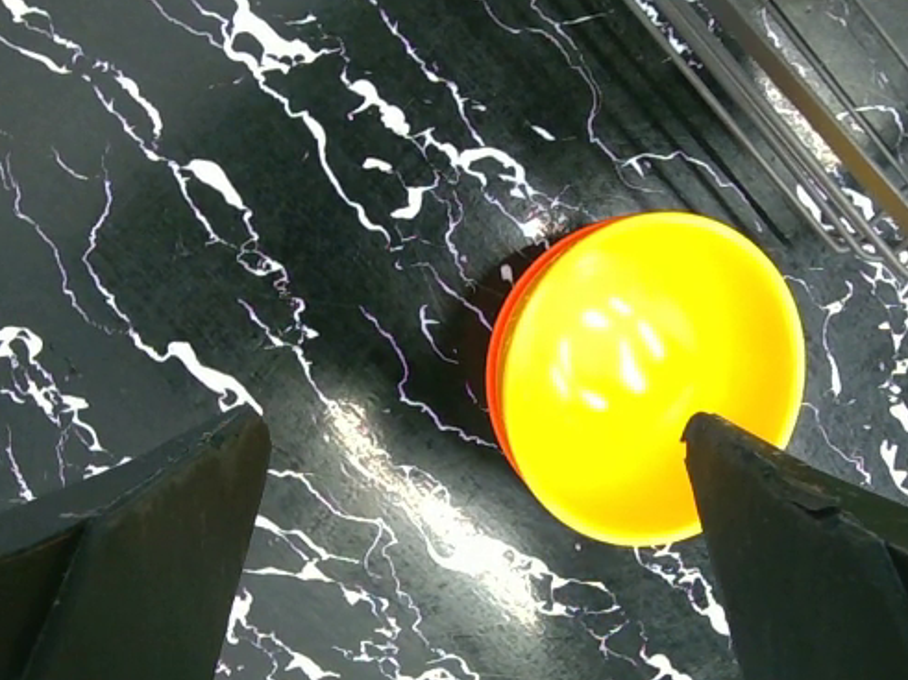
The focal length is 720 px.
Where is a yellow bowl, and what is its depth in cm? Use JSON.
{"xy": [661, 322], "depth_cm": 26.8}
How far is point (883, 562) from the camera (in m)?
0.079
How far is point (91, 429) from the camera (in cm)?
28.9
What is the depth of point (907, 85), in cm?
31.3
